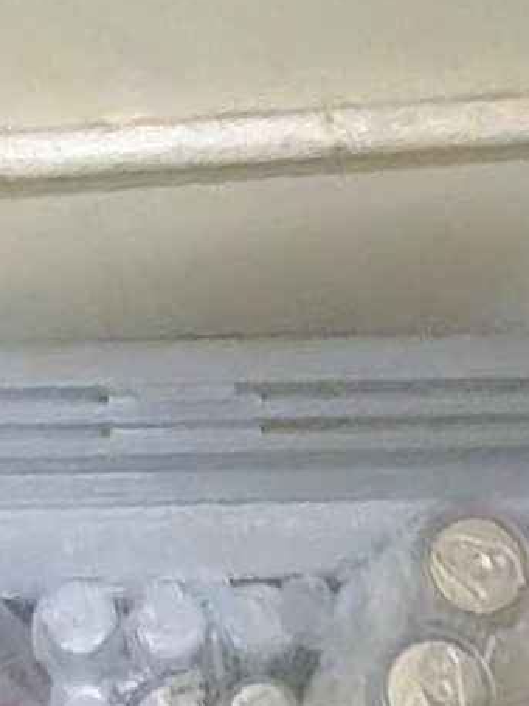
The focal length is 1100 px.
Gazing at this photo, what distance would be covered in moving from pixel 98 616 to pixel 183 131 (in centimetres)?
47.6

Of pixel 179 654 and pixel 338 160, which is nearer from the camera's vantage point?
pixel 338 160

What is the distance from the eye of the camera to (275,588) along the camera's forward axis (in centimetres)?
81.0

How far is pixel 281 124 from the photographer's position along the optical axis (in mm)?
433

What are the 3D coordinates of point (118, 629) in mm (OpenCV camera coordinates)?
(-107, 202, 803)

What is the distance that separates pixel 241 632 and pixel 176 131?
1.571ft

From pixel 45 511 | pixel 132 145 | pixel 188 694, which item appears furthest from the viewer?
pixel 188 694

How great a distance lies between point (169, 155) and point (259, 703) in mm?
492

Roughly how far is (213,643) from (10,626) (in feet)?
0.58

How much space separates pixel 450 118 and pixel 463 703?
0.28 m

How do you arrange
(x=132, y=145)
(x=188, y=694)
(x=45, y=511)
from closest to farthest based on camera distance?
(x=132, y=145), (x=45, y=511), (x=188, y=694)

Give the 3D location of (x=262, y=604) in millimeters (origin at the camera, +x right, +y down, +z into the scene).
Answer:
(-2, 183, 805)

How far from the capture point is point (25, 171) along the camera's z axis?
1.364ft

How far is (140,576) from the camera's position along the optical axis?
2.653 ft

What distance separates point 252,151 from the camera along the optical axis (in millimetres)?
433

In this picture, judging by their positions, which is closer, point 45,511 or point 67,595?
point 45,511

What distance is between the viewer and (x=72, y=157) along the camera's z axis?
420mm

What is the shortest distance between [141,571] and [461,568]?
0.32m

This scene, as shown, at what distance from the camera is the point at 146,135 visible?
1.399 ft

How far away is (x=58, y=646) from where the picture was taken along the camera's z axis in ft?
2.63

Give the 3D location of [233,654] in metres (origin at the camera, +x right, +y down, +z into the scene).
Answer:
(-0.023, 0.220, 0.806)

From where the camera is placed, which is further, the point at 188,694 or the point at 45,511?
the point at 188,694

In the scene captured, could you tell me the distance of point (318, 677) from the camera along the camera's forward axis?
78.8 centimetres
